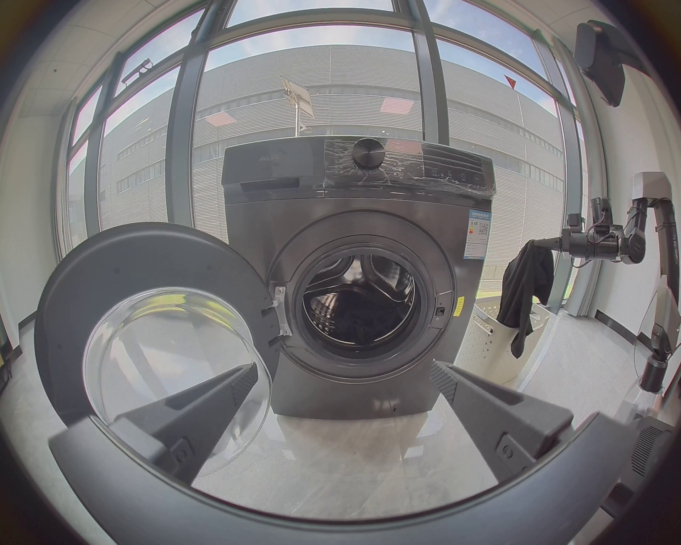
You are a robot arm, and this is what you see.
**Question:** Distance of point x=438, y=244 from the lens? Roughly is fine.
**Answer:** Roughly 362mm.

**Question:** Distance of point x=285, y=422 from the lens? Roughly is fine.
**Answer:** Roughly 542mm.

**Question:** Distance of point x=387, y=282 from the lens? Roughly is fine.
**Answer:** Roughly 705mm.

